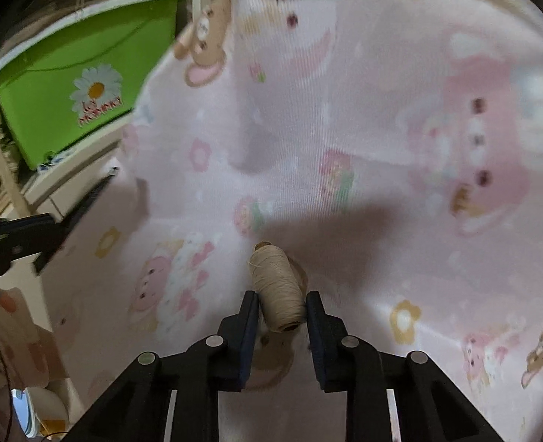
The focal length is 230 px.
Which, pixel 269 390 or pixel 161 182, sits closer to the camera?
pixel 269 390

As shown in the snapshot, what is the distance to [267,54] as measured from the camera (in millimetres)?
101

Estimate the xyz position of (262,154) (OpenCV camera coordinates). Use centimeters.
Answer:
(-0.6, -4.4, 14.8)

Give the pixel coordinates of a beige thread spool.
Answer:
[278,286]

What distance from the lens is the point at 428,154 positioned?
7.7 centimetres

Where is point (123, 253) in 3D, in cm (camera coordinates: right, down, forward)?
(-13.3, 2.7, 17.3)

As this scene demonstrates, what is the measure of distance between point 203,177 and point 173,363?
0.145 m

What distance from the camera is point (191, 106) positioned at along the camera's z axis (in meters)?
0.151

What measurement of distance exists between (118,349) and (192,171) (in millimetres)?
150

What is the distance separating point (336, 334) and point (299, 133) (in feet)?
0.340

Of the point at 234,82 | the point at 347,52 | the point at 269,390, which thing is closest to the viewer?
the point at 347,52

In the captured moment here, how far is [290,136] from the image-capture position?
0.127 m

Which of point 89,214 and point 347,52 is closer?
point 347,52

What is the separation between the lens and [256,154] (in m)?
0.151

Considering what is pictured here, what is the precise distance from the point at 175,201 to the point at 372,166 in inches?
6.27

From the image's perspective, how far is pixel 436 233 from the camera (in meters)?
0.089

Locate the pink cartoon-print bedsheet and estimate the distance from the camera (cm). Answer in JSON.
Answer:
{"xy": [357, 117], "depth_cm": 9.5}

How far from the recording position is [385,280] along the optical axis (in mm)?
129

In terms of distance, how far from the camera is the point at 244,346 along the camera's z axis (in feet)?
0.245
